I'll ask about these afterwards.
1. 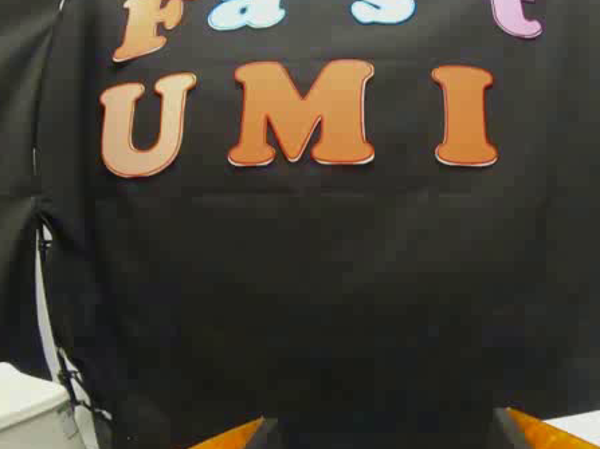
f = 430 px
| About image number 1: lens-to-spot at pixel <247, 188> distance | 1233 millimetres |
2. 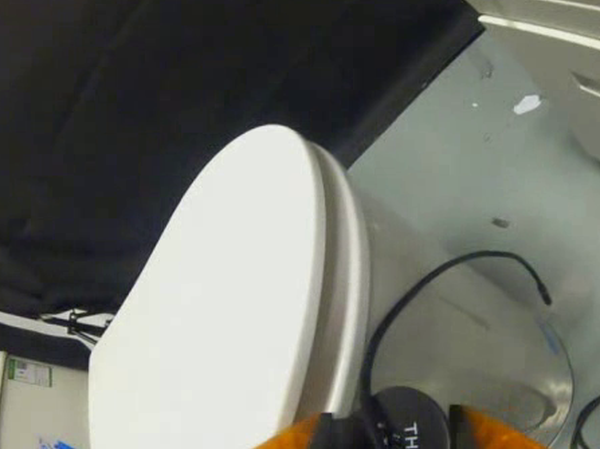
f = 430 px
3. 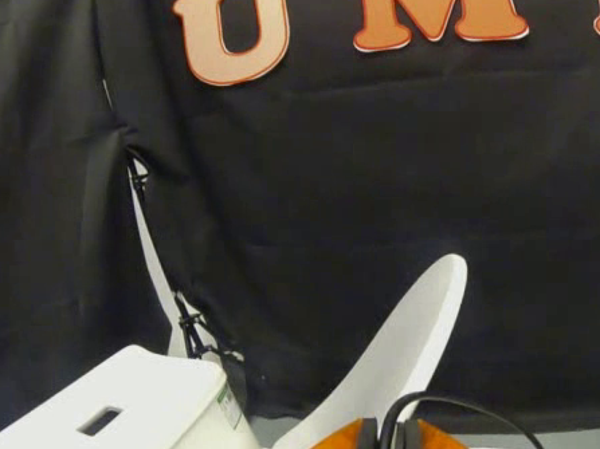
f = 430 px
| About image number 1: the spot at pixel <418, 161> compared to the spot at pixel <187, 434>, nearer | the spot at pixel <418, 161> |
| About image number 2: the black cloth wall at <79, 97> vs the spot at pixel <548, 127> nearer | the spot at pixel <548, 127> |
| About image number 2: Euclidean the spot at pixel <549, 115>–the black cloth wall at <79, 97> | 840 millimetres |
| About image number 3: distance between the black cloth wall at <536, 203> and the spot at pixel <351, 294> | 589 millimetres |
